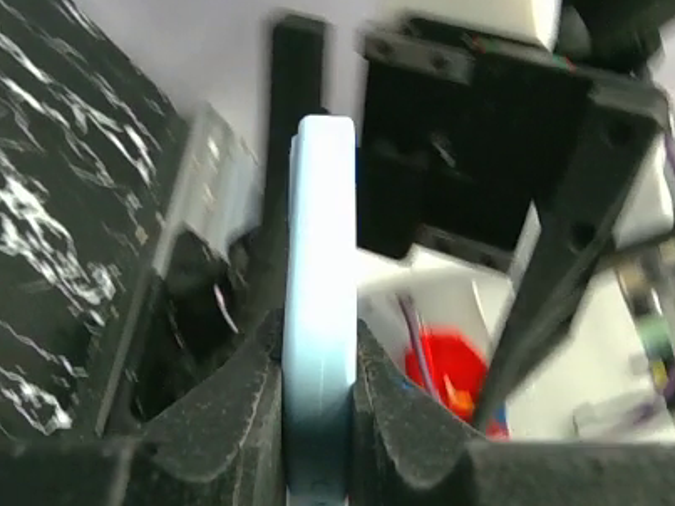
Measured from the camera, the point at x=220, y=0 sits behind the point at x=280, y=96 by 41.9 centimeters.
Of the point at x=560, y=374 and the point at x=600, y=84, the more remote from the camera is the point at x=560, y=374.
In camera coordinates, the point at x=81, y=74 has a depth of 57.6 centimeters.
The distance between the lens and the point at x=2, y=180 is 45.4 centimeters.
